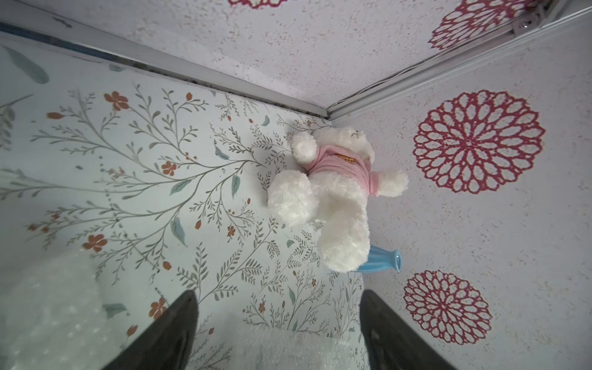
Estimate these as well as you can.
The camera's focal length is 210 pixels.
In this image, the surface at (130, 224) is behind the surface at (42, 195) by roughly 1.5 inches.
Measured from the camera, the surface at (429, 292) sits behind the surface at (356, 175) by 6.0 inches.
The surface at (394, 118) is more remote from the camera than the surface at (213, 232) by 11.8 inches.
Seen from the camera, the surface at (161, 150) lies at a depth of 8.6 inches.
